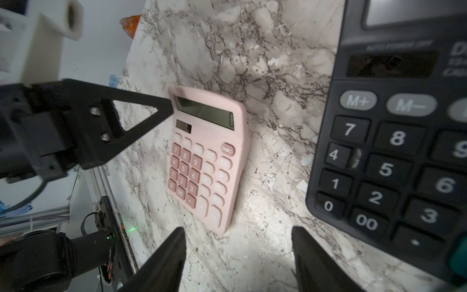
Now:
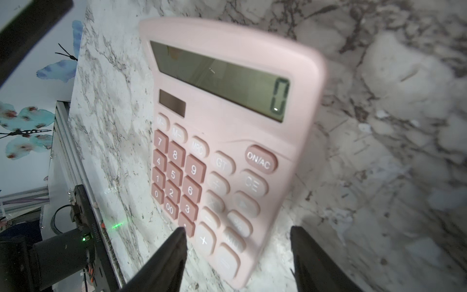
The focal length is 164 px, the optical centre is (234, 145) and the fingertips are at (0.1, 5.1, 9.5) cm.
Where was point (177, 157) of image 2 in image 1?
[186, 157]
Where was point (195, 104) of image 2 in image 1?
[197, 125]
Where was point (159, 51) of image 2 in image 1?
[177, 99]
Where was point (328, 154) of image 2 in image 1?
[262, 147]
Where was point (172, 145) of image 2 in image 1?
[183, 150]
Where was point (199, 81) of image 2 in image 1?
[199, 114]
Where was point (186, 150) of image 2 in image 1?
[191, 152]
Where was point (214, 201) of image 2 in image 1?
[207, 178]
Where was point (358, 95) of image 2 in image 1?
[272, 117]
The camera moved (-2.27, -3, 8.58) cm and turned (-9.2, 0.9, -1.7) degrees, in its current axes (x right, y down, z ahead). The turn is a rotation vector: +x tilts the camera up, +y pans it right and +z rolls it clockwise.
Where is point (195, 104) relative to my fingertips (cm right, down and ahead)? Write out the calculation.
Match in image 1: (197, 125)
Lens distortion: small
With the camera's turn undone = (197, 125) rotated by (9.2, -0.9, 1.7) degrees = (194, 96)
Disparity in y = 96 - 104 = -8 px, too small to triangulate
Depth by eye ≈ 9.1 cm
Right of the camera ≈ -2.2 cm
Down from the camera ≈ -2.1 cm
Offset = (right, down, depth) - fingertips = (-2.2, -2.1, 9.1) - (0.1, 5.1, 9.5) = (-2.3, -7.2, -0.4) cm
Between the fingers? no
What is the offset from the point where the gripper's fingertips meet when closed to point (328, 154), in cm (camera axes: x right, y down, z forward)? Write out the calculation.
Match in image 1: (262, 147)
Lens distortion: small
With the camera's turn undone = (262, 147) rotated by (9.2, -0.9, 1.7) degrees = (260, 121)
Disparity in x = 260 - 328 = -68 px
Pixels from centre = 260 - 234 = 26 px
Depth = (focal length × move right - pixels from centre × move ahead) / disparity = (164 × (-2.27) - 26 × 8.58) / (-68) = (-372.28 - 223.08) / (-68) = -595.36 / (-68) = 8.8 cm
Right of the camera = (x - centre x) × depth / focal length = (328 - 234) × 8.8 / 164 = 5.0 cm
Down from the camera = (y - centre y) × depth / focal length = (154 - 145) × 8.8 / 164 = 0.5 cm
Offset = (right, down, depth) - fingertips = (5.0, 0.5, 8.8) - (0.1, 5.1, 9.5) = (4.9, -4.6, -0.7) cm
Between the fingers? no
